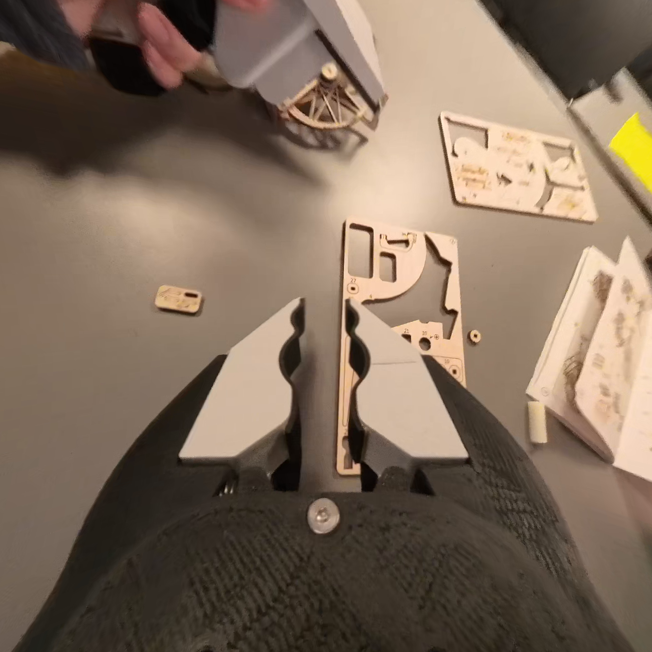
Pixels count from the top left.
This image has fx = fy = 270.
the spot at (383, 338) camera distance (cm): 10.4
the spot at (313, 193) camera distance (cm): 19.3
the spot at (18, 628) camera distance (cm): 11.1
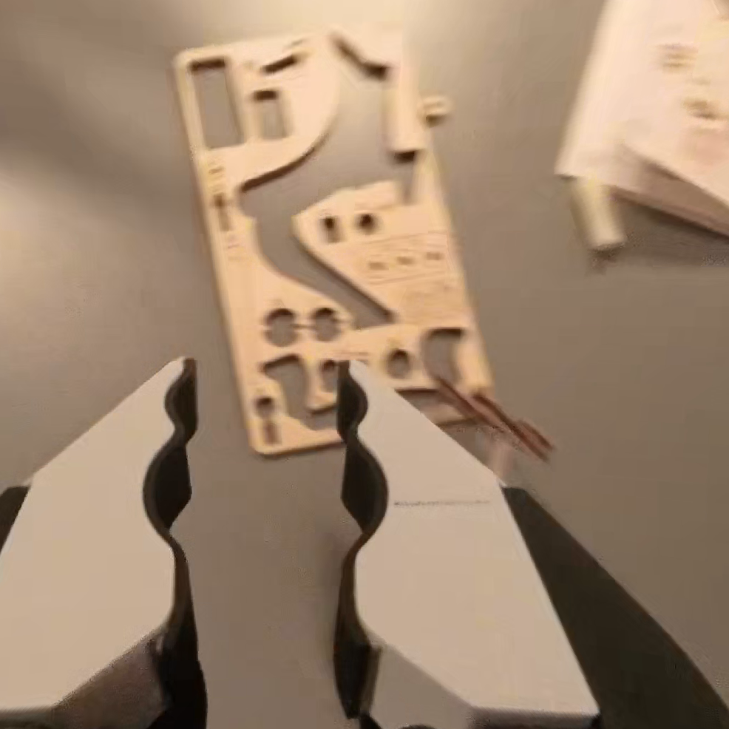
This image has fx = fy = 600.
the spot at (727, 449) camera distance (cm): 24.5
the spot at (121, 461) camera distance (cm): 9.4
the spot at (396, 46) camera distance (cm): 26.3
